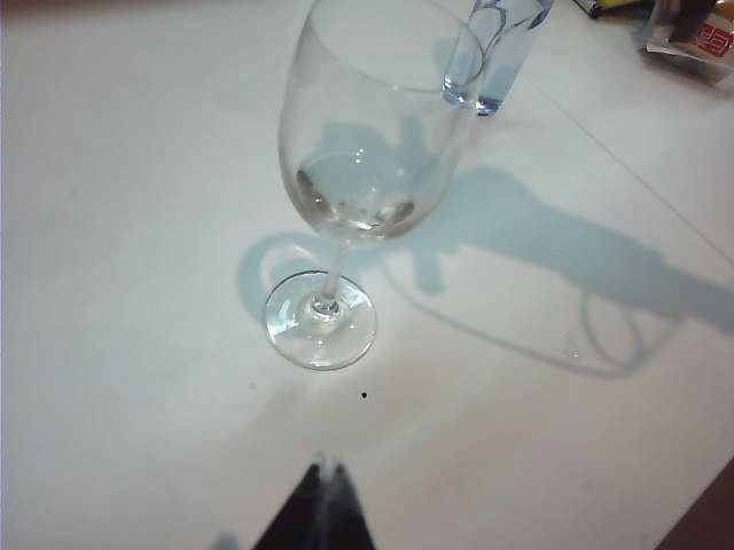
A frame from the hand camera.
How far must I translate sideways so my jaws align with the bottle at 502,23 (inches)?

Best guess: 4.4 inches to the right.

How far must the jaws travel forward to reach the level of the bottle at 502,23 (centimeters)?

It's 42.6 centimeters.

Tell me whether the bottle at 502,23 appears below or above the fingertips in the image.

The bottle at 502,23 appears above the fingertips in the image.

